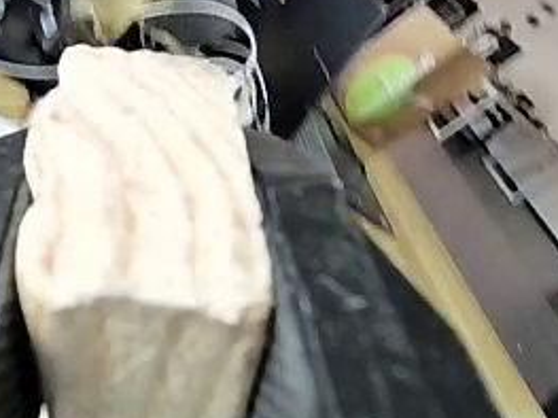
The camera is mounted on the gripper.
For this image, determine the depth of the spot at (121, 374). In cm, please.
6.5 cm
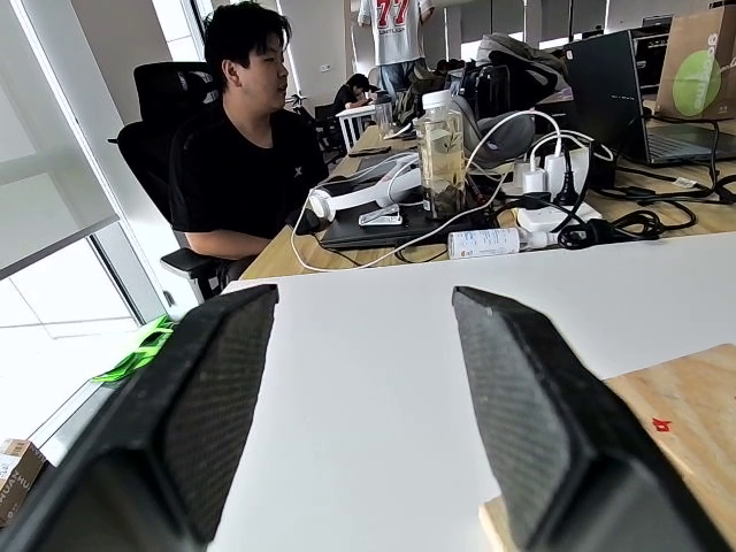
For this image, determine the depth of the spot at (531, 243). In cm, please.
47.3 cm
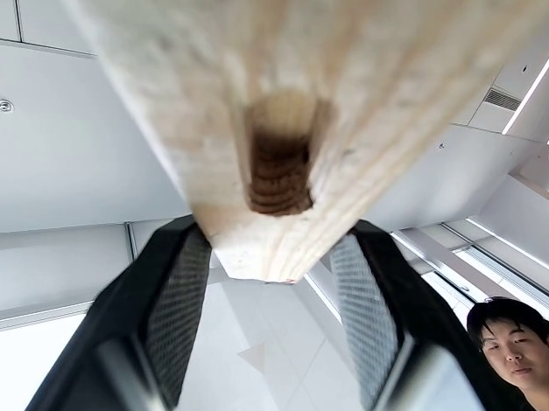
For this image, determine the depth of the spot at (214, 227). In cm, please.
7.3 cm
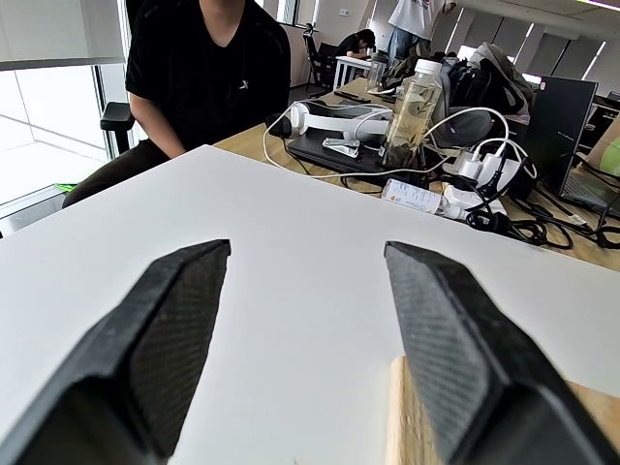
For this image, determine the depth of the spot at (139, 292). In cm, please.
6.3 cm
